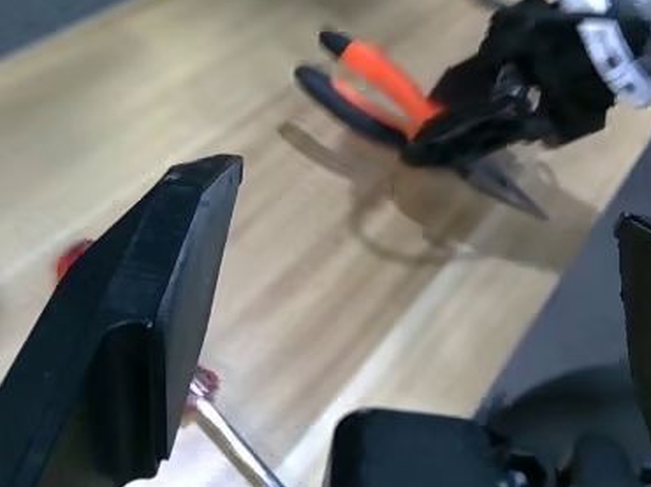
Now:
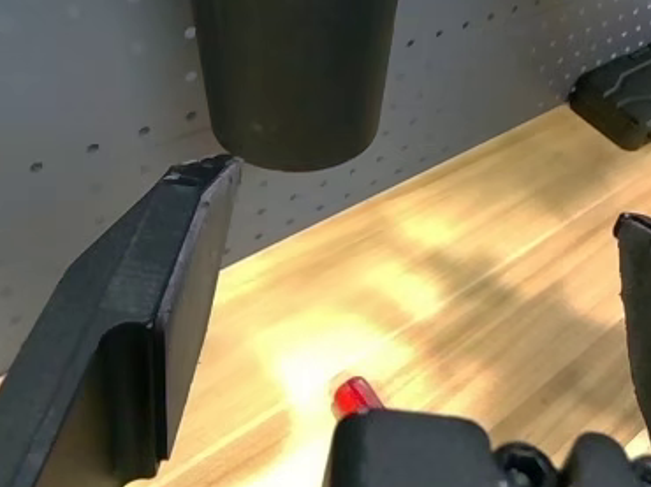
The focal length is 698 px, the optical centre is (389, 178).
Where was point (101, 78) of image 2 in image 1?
out of view
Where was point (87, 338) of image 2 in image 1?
on the gripper
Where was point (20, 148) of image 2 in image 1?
out of view
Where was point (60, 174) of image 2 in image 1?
out of view
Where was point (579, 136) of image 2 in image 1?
out of view
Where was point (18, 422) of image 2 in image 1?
on the gripper
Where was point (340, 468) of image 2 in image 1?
on the gripper
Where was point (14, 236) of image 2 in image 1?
out of view
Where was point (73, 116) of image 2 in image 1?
out of view
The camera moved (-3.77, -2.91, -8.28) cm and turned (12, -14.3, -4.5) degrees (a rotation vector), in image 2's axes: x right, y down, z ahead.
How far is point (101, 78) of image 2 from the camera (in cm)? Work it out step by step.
Match in image 1: out of view, so can't triangulate
Depth by eye ≈ 28.2 cm
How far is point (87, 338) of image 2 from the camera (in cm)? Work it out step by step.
Match in image 1: it moves with the camera, so can't triangulate
Depth by eye ≈ 7.8 cm
